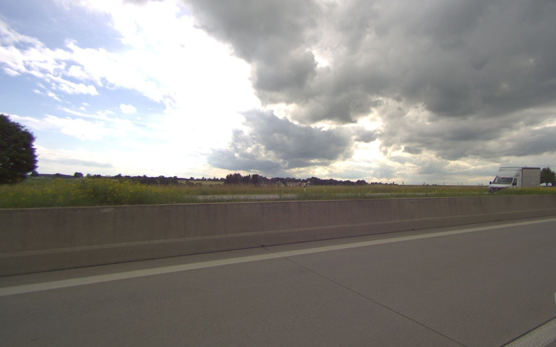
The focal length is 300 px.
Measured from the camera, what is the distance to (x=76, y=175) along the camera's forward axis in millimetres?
5892

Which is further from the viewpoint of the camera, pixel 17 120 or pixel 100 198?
pixel 17 120

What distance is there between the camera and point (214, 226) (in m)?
5.84

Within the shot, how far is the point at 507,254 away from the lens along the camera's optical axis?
5833mm

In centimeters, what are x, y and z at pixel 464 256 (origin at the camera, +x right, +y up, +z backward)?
(354, -151, -557)

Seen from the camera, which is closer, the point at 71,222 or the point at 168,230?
the point at 71,222

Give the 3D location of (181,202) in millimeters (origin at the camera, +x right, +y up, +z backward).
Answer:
(-1821, -521, -5606)

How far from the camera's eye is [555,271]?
4.81 m

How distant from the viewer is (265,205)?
649cm

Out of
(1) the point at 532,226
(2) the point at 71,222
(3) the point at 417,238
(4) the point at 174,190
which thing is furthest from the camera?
(1) the point at 532,226

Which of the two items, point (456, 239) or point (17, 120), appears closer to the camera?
point (456, 239)

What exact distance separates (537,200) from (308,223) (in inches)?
509

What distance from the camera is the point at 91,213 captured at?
488 cm

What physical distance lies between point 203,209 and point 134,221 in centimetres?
122

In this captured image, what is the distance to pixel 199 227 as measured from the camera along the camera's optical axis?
574cm

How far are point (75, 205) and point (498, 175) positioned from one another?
40.6m

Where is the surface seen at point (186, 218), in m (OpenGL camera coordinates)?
(-1.73, -0.82, -5.63)

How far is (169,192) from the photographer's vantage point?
6892 mm

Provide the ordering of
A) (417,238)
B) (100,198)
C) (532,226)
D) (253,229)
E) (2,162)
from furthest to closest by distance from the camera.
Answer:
(2,162)
(532,226)
(417,238)
(253,229)
(100,198)

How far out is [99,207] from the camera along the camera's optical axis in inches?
196

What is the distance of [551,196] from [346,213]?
43.7ft

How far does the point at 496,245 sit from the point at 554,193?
11.8 metres

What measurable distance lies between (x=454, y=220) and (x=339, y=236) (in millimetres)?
5340
